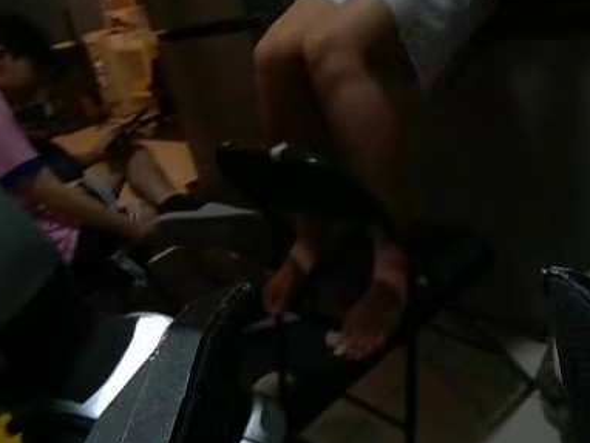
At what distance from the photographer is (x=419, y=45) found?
0.990 m

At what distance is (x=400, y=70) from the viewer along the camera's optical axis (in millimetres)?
1020

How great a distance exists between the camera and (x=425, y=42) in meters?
0.993

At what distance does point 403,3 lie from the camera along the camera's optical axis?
0.963 metres

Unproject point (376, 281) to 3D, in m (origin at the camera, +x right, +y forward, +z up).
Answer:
(0.139, 1.041, -0.099)

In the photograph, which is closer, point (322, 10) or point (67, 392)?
point (67, 392)

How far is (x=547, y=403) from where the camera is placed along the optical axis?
1.023m

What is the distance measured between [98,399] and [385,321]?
0.831m

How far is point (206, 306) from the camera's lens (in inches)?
3.86

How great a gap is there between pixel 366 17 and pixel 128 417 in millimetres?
948

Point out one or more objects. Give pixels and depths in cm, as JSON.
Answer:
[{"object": "seated person", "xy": [393, 14], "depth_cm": 95.9}]

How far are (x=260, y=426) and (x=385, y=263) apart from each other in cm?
77.5

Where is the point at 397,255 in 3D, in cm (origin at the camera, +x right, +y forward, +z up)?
(17.2, 101.5, -5.4)

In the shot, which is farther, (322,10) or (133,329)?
(322,10)

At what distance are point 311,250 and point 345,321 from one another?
175 mm

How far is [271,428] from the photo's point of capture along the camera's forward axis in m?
0.275

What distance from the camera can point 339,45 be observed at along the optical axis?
947 mm
